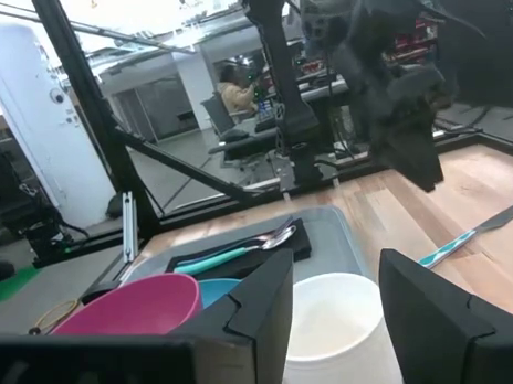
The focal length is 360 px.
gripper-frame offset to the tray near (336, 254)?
In the gripper frame, the offset from the fingertips to the tray near (336, 254) is 3.8 centimetres to the right, 18.8 centimetres down and 34.0 centimetres forward.
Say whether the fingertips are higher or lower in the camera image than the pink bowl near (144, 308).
The fingertips are higher in the camera image.
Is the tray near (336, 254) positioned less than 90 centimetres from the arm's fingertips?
Yes.
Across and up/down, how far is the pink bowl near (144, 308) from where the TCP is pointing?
Approximately 17.0 centimetres to the left and 17.5 centimetres down.
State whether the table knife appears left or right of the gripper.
Pretty sure it's right.
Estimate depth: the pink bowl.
I'd say 36.2 centimetres.
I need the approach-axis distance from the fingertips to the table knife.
Around 32.4 centimetres forward.
